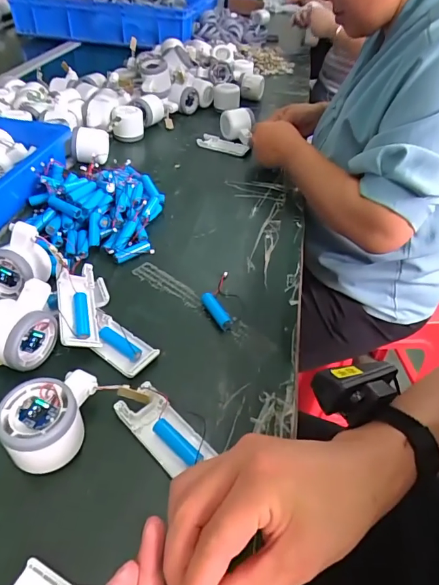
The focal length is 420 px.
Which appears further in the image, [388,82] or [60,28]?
[60,28]

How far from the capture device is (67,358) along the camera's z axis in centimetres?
42.9

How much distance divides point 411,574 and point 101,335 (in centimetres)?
35.0

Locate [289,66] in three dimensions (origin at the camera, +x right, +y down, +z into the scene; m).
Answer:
(0.219, -0.709, 1.274)

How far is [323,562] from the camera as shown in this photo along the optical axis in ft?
0.756

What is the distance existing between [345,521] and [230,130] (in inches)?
29.16

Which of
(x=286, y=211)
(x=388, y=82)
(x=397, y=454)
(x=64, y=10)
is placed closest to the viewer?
(x=397, y=454)

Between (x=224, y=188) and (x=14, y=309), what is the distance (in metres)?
0.405

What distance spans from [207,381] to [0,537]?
19.9 centimetres

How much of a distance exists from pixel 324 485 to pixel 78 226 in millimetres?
473

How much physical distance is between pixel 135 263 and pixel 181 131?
1.464 feet

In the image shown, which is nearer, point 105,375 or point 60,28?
point 105,375

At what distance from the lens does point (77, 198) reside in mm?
577

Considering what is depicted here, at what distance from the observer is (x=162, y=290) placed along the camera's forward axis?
1.680 feet

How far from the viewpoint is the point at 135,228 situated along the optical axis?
22.36 inches

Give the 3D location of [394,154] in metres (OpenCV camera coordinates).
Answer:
(0.217, -0.172, 0.508)

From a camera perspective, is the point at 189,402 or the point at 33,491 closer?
the point at 33,491

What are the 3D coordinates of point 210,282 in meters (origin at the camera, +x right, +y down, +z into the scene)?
(-0.011, -0.013, 0.526)

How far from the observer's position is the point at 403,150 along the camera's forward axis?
504 millimetres

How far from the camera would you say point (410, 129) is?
0.501m

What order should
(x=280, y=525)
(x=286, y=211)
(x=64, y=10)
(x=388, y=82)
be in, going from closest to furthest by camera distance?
1. (x=280, y=525)
2. (x=388, y=82)
3. (x=286, y=211)
4. (x=64, y=10)

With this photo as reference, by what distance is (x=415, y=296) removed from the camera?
737mm

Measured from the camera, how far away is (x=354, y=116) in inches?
23.42
